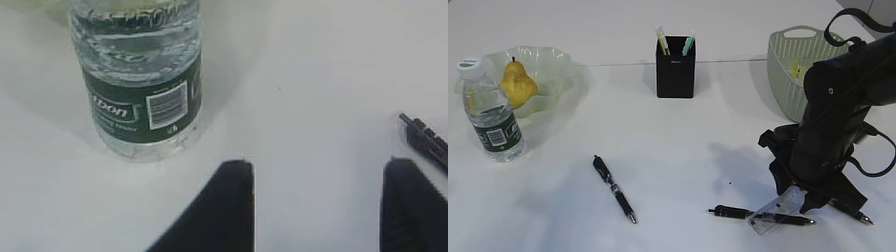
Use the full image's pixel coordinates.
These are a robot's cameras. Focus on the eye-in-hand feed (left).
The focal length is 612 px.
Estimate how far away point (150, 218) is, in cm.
33.0
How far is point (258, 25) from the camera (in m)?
0.423
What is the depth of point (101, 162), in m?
0.346
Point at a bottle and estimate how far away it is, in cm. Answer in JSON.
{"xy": [140, 14], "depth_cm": 25.7}
